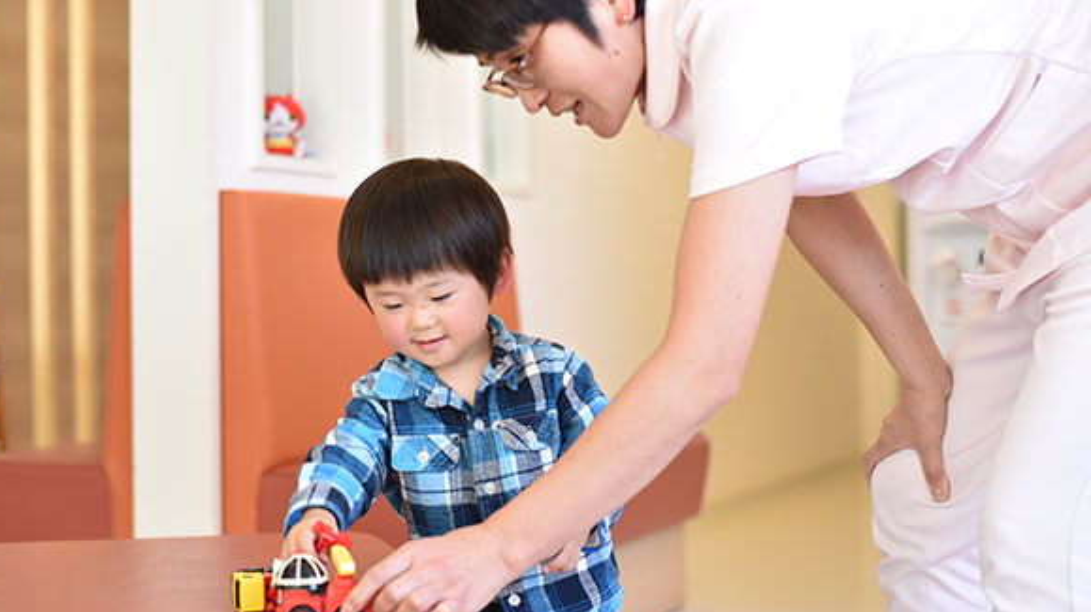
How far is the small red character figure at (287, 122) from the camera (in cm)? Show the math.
Edges: (284, 94), (284, 157)
Actual span: about 14.7 cm
Span in the image = 157 - 94 = 63 px
Focal length: about 1180 px
Depth = focal length * actual span / span in the image = 1180 * 14.7 / 63 = 275.3 cm
